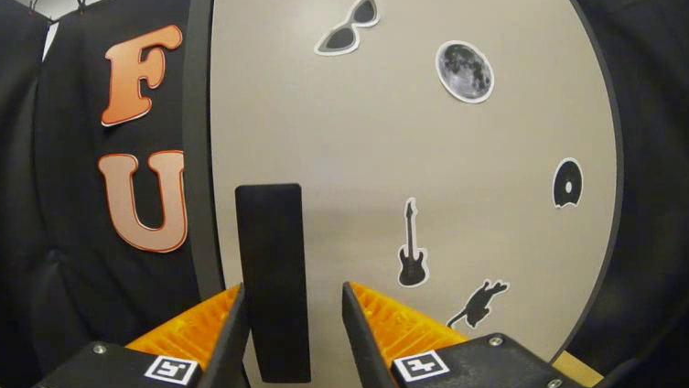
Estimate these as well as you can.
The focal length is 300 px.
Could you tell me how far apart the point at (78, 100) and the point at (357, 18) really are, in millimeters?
933 millimeters
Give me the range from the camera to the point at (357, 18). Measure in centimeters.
14.8 centimeters
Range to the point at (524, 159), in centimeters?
17.2 centimeters
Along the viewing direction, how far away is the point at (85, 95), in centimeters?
59.5 centimeters
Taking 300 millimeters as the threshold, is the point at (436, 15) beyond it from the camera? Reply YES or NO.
NO
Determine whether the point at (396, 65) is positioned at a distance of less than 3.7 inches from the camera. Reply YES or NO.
NO
